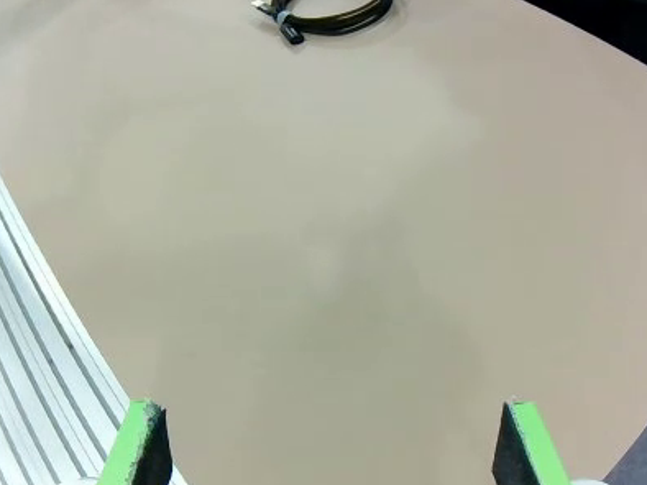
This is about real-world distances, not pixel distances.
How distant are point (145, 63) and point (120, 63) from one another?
0.04m

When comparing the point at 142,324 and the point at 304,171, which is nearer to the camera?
the point at 142,324

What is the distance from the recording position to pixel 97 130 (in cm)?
61.8

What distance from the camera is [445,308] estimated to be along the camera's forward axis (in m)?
0.43

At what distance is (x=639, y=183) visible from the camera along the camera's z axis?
1.551ft

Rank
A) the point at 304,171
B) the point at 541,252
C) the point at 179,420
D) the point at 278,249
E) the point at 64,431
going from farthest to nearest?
the point at 64,431 > the point at 304,171 > the point at 278,249 > the point at 541,252 > the point at 179,420

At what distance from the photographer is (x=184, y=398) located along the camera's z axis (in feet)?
1.38

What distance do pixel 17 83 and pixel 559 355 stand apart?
0.73 metres

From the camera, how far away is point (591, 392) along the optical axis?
1.241ft

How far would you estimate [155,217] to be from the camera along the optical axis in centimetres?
52.8

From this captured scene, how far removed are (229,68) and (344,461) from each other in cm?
44.7

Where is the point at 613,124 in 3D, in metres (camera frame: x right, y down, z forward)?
(0.277, -0.115, 0.516)

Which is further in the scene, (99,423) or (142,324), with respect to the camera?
(99,423)

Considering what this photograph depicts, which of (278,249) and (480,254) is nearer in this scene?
(480,254)

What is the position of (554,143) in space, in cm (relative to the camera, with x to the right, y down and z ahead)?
(21.1, -9.1, 51.1)

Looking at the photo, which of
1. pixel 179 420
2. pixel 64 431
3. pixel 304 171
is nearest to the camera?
pixel 179 420

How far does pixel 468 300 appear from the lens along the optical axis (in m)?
0.43

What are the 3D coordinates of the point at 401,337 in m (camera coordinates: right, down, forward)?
(0.057, 0.069, 0.426)

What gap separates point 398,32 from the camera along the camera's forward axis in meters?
0.64

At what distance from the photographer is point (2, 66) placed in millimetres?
751

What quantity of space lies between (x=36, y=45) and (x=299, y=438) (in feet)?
2.27

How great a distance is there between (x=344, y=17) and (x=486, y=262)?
34.3 cm

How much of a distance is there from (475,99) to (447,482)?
36.2 centimetres
